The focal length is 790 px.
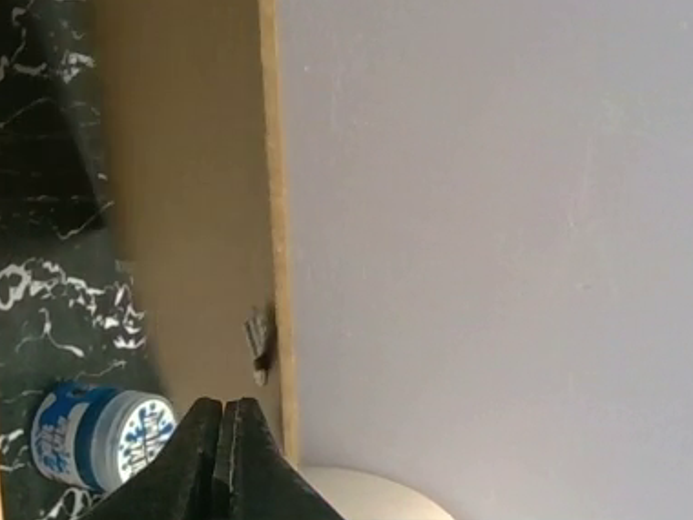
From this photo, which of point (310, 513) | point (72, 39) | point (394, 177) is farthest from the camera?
point (394, 177)

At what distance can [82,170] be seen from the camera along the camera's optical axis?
503 millimetres

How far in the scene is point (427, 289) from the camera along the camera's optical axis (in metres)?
0.567

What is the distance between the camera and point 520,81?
20.96 inches

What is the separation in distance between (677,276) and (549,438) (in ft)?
0.439

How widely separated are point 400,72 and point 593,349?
226mm

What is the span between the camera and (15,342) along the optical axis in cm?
45.5

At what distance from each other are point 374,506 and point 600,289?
0.204 m

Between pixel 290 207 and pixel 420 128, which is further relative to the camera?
pixel 290 207

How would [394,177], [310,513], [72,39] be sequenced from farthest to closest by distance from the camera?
[394,177], [72,39], [310,513]

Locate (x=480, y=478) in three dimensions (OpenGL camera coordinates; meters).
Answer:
(0.094, -0.156, -0.566)

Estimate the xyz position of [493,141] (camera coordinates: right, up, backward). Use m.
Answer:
(0.095, 0.077, -0.542)

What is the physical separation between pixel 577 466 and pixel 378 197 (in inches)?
8.98

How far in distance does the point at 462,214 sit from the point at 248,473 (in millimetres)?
469

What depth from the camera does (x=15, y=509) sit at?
1.501 feet

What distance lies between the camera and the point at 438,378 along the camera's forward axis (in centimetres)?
57.0

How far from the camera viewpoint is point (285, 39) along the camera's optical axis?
58.8 cm

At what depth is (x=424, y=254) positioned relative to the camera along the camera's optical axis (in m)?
0.566

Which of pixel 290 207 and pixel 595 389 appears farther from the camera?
pixel 290 207

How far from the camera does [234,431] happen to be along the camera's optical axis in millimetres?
115

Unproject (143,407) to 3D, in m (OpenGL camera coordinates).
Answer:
(-0.122, -0.089, -0.461)

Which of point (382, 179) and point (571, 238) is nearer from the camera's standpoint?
point (571, 238)

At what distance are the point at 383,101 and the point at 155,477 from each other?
0.492 metres
